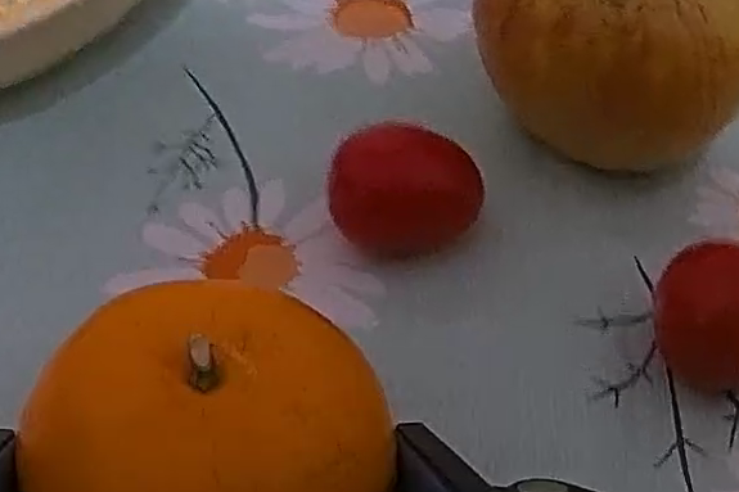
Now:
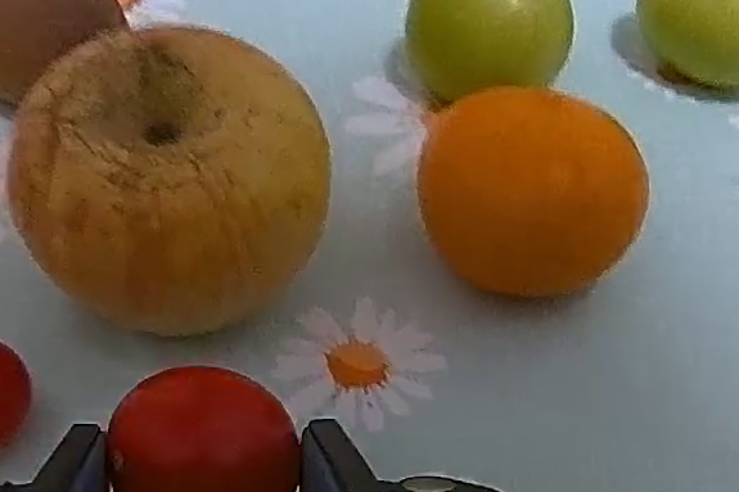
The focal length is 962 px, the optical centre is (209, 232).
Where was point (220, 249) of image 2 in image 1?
[687, 77]
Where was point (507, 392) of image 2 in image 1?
out of view
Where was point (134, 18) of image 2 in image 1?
out of view
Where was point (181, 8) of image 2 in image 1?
out of view
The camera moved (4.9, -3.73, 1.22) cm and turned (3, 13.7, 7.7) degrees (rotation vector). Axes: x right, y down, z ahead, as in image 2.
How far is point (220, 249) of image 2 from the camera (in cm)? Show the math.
Match in image 1: (687, 77)
Lens distortion: too large to triangulate
Estimated depth: about 19.6 cm
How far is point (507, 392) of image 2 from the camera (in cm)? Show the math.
Match in image 1: out of view, so can't triangulate
Estimated depth: about 21.7 cm
